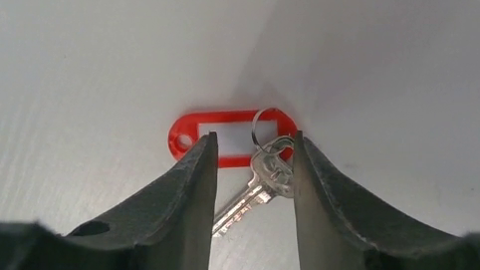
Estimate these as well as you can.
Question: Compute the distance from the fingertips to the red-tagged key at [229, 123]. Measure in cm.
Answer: ~2.0 centimeters

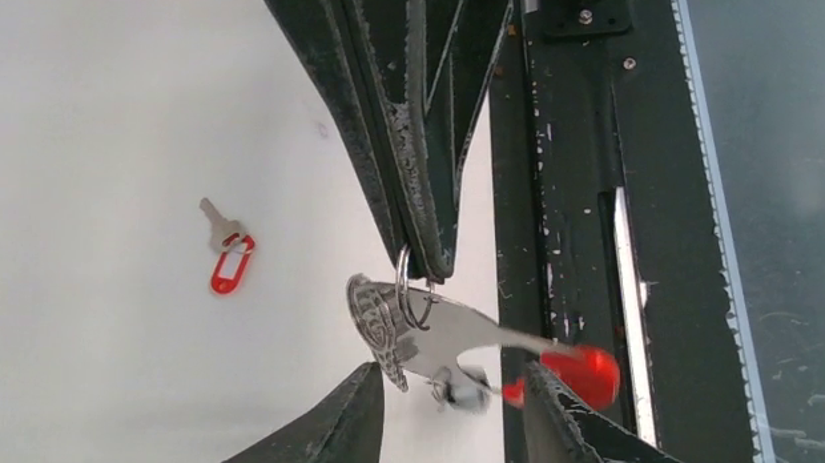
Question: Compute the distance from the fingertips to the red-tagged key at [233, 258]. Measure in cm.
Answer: ~32.2 centimeters

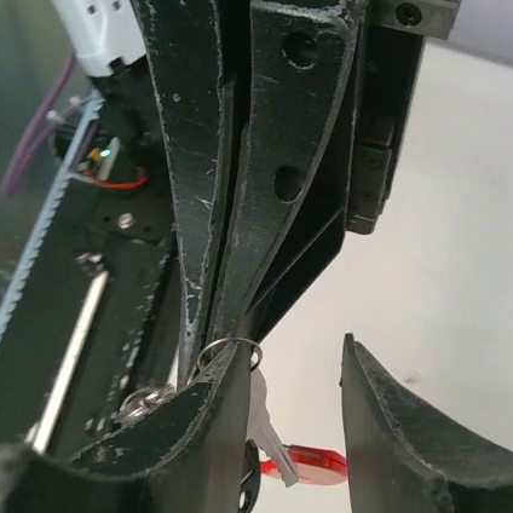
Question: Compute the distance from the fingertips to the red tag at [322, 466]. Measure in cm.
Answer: ~5.9 centimeters

